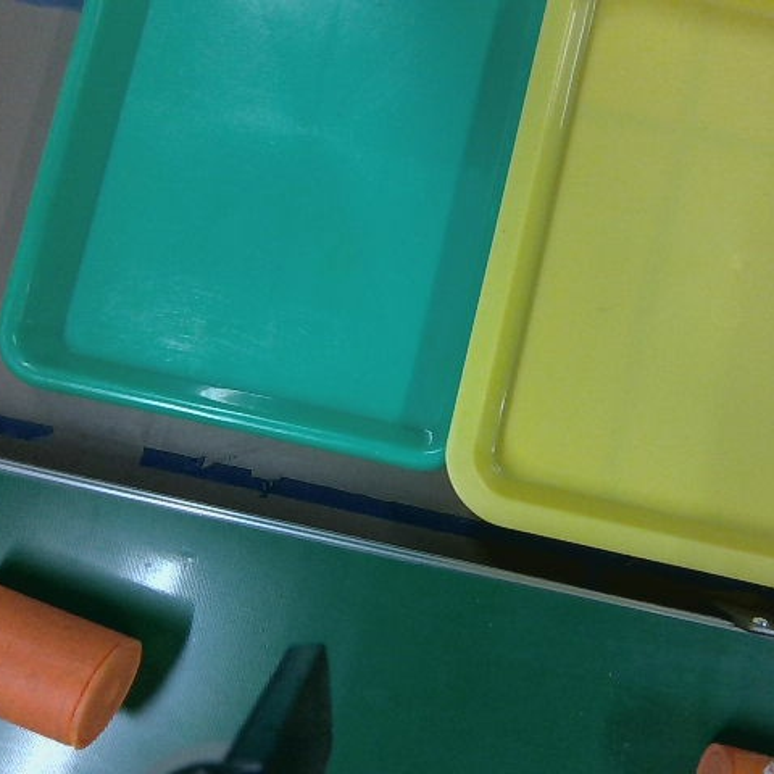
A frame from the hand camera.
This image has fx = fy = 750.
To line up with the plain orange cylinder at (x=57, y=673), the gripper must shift left.
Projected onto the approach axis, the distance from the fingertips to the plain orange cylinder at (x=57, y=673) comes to 5.3 inches.
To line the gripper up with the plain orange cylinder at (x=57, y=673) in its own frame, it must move 2.9 inches down.
